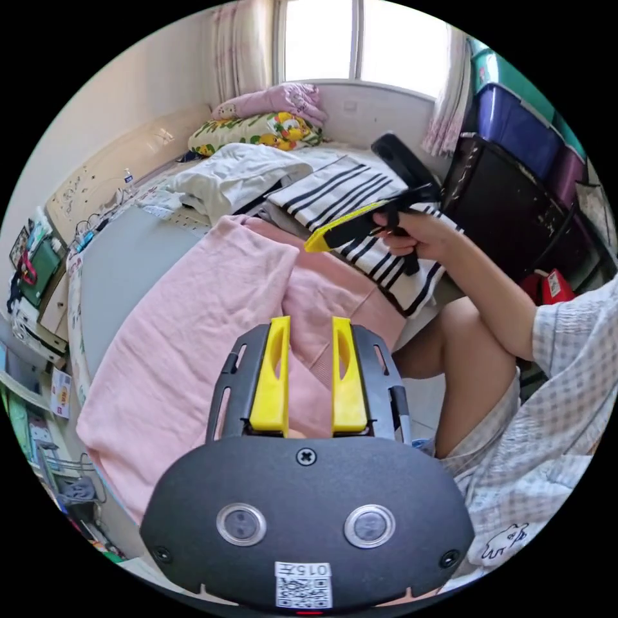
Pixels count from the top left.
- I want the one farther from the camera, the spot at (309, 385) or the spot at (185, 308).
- The spot at (185, 308)
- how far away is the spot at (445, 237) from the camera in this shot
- About 19.6 centimetres
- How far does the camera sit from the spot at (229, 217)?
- About 36.5 centimetres
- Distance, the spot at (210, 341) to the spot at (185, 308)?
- About 9.0 centimetres
